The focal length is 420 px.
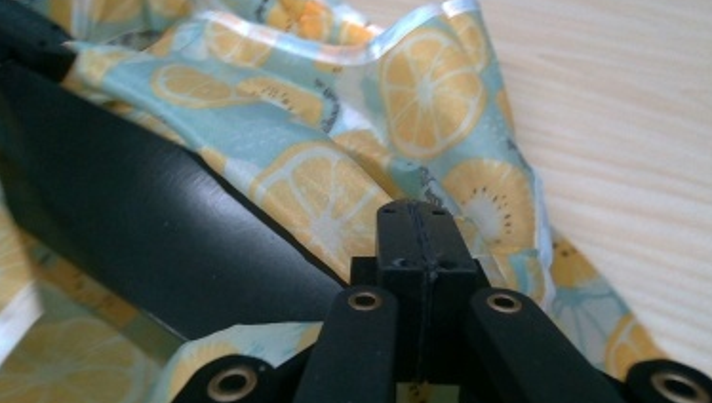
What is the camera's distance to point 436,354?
7.8cm

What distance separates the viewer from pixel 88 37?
0.713 feet

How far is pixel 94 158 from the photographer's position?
0.515ft

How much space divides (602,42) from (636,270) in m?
0.139

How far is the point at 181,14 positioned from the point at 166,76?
8.9cm

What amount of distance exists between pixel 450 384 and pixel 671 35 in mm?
253

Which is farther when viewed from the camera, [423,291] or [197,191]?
[197,191]

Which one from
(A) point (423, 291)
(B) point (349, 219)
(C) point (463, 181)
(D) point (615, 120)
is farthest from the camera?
(D) point (615, 120)

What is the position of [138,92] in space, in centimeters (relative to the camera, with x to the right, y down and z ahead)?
(-8.6, -4.3, 16.5)

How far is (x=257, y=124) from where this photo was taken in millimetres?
157

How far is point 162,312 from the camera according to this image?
0.393ft

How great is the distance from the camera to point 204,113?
0.522 ft

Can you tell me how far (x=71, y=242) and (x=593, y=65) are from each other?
25.1 cm

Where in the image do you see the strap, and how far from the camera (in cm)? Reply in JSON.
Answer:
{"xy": [138, 211], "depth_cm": 14.0}

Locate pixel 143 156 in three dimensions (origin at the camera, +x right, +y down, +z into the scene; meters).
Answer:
(-0.079, -0.017, 0.155)

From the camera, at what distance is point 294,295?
0.116 metres

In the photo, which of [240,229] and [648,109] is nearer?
[240,229]

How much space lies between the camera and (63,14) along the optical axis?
0.207 metres
